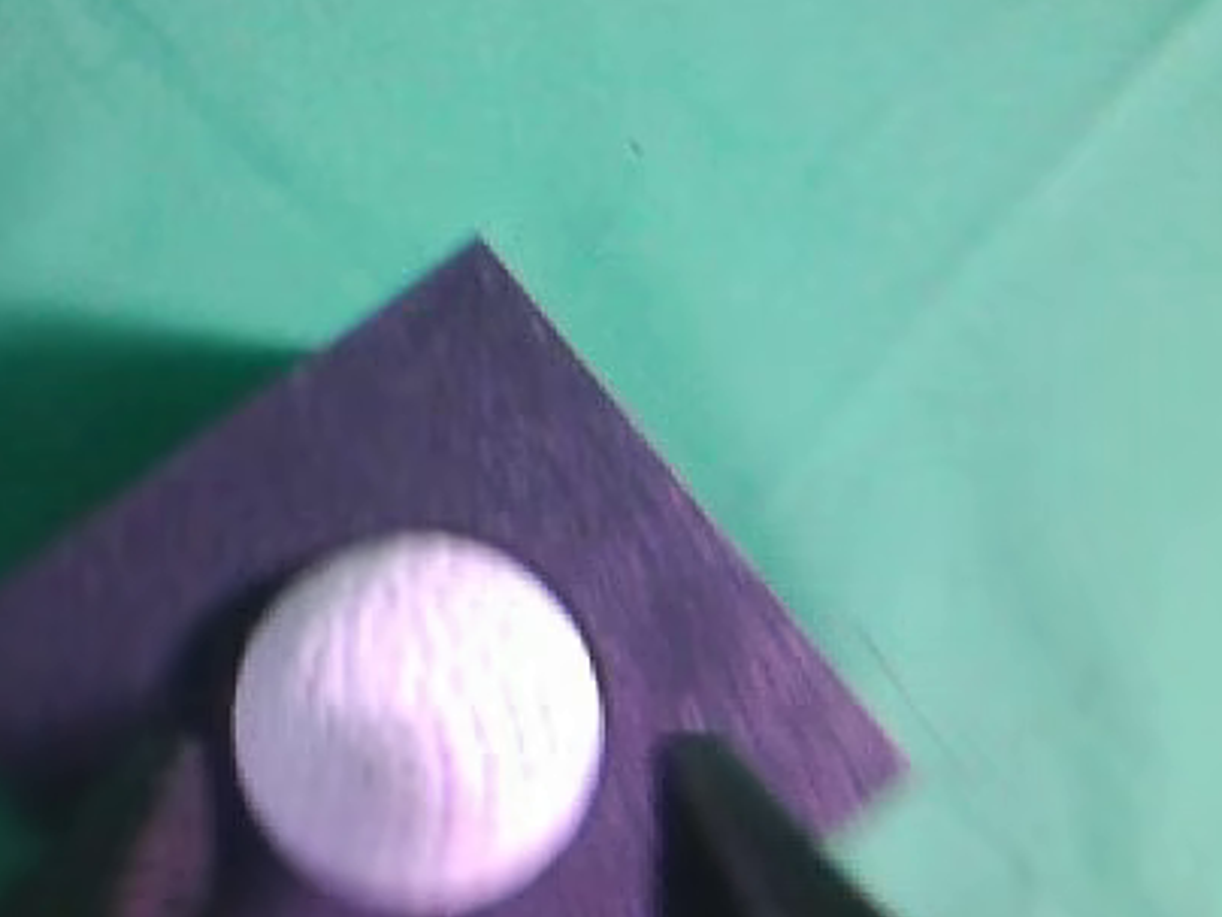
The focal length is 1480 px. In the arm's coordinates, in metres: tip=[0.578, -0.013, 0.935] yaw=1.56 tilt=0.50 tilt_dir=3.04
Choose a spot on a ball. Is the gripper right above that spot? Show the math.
Ball: pixel (415, 712)
Going straight down, the gripper lands at: (403, 687)
Offset right in the image ~ 0.002 m
Offset up in the image ~ -0.003 m
Image right, in the arm's axes = (cos(yaw), sin(yaw)) = (cos(1.56), sin(1.56)) = (0.011, 1.000)
Image up, in the arm's axes = (-sin(yaw), cos(yaw)) = (-1.000, 0.011)
Move = offset right * image right + offset up * image up = 0.002 * (0.011, 1.000) + (-0.003) * (-1.000, 0.011) = (0.003, 0.002) m
Goal = tip + move = (0.578, -0.013) + (0.003, 0.002) = (0.581, -0.011) m
Distance to move = sqrt(0.003**2 + 0.002**2) = 0.004 m
Lined up (within 0.02 m)? 0.004 < 0.02, so yes
